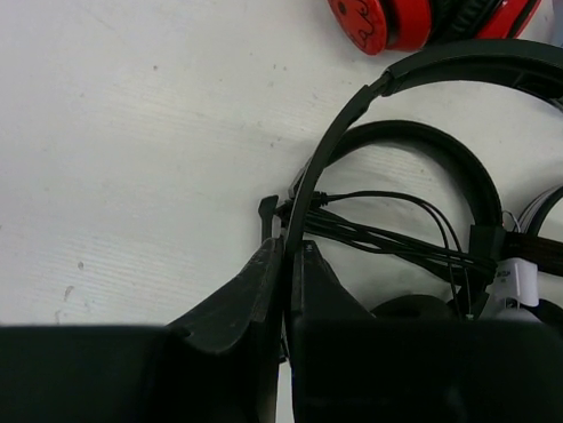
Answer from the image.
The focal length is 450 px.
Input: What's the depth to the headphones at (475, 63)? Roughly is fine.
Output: 13 cm
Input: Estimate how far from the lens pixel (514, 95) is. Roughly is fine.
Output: 34 cm
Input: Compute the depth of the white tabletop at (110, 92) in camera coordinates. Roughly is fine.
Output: 33 cm
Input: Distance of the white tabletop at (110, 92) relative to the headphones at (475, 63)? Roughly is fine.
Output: 27 cm
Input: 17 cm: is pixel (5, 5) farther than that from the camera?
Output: yes
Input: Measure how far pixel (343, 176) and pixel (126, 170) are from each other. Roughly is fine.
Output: 16 cm
